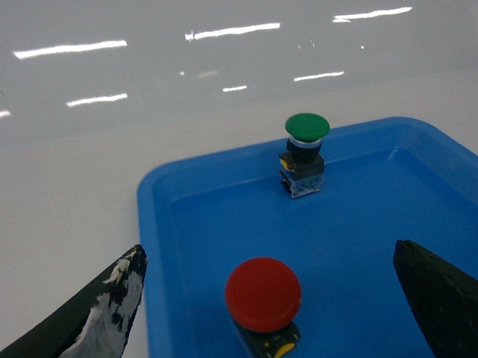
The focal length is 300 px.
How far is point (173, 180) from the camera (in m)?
0.290
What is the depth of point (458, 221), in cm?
27.7
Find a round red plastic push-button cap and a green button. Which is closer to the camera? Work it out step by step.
Round red plastic push-button cap: at (263, 289), depth: about 14.8 cm
Green button: at (308, 127), depth: about 25.5 cm
Comparison: 14.8 < 25.5
Closer: round red plastic push-button cap
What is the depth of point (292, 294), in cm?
14.6
